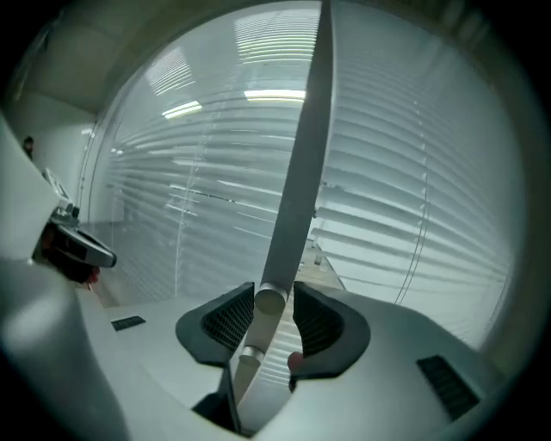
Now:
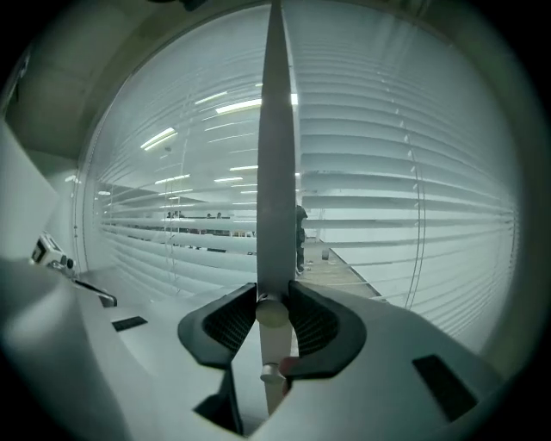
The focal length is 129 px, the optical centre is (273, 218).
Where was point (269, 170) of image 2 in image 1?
[302, 183]
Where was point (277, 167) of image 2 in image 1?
[310, 182]
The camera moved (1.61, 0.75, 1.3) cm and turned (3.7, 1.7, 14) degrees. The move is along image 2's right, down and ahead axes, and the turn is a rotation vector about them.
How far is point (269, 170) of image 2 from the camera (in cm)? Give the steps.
In image 1: (302, 183)
Lens distortion: small
Without the rotation = (302, 183) rotated by (-3.7, -1.7, -14) degrees = (289, 187)
Disparity in x = 289 - 269 = 20 px
Pixels from centre = 289 - 273 = 16 px
Depth = (focal length × move right - pixels from centre × move ahead) / disparity = (129 × 1.61 - 16 × 1.3) / 20 = (207.69 - 20.8) / 20 = 186.89 / 20 = 9.3 cm
